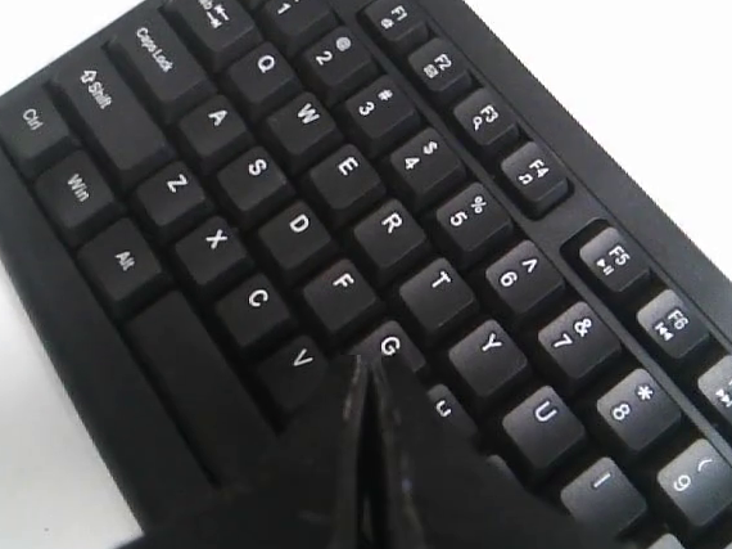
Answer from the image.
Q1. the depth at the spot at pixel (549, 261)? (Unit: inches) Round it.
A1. 6 in

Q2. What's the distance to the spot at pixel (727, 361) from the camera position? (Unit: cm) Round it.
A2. 14 cm

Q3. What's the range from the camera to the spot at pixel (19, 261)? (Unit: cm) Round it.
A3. 17 cm

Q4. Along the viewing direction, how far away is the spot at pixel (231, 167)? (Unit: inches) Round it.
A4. 6 in

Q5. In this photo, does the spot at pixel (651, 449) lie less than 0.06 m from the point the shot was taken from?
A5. no

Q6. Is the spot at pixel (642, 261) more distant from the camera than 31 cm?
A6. no

